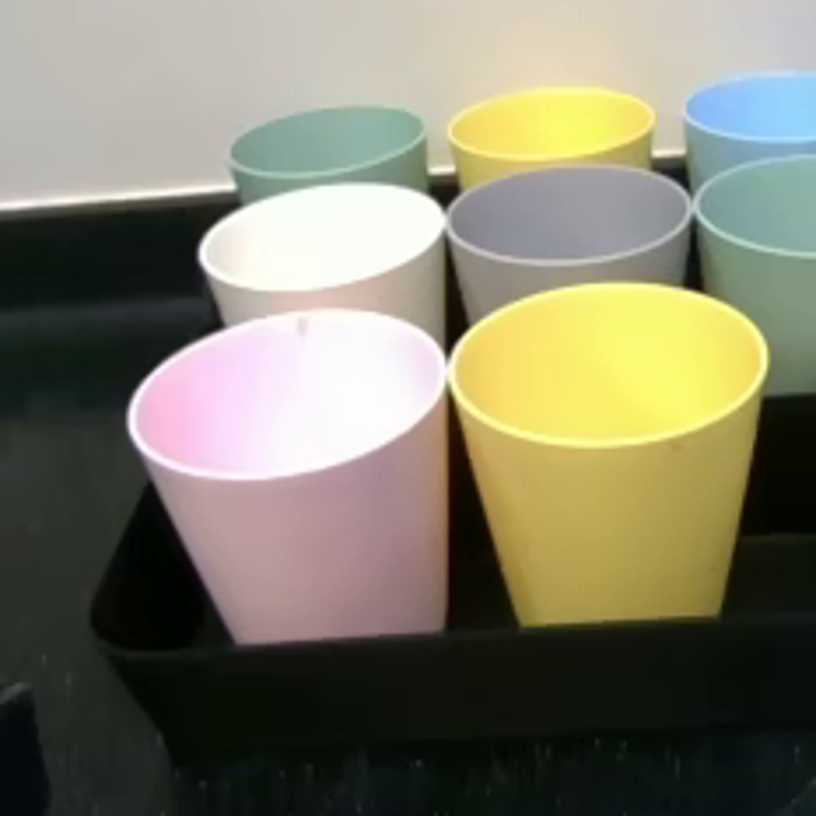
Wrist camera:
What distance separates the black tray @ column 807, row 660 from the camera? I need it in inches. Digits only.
11.0
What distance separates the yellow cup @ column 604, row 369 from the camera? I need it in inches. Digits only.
12.7
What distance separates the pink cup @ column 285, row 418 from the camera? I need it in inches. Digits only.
12.4
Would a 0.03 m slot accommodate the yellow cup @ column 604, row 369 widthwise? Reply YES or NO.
NO
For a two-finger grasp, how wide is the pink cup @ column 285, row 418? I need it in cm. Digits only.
7.0
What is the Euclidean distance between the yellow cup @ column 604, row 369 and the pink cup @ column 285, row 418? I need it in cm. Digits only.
9.0
